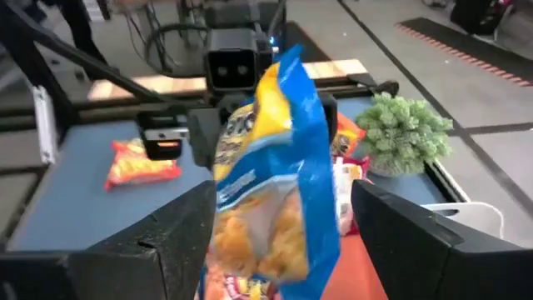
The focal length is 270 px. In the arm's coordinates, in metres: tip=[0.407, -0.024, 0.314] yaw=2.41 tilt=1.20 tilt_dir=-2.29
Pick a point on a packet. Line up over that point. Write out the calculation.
Packet: at (275, 200)
Spot straight below the gripper: (290, 194)
Error right in the picture ~ -0.006 m
Error up in the picture ~ 0.000 m
Picture right, in the arm's axes = (cos(yaw), sin(yaw)) = (cos(2.41), sin(2.41)) = (-0.744, 0.668)
Picture up, in the arm's axes = (-sin(yaw), cos(yaw)) = (-0.668, -0.744)
Move = error right * picture right + error up * picture up = -0.006 * (-0.744, 0.668) + 0.000 * (-0.668, -0.744) = (0.004, -0.004) m
Target = tip + move = (0.407, -0.024) + (0.004, -0.004) = (0.411, -0.028) m
Length of the move = sqrt(0.004**2 + (-0.004)**2) = 0.006 m
Lined up to begin with (within 0.02 m)? 0.006 < 0.02, so yes
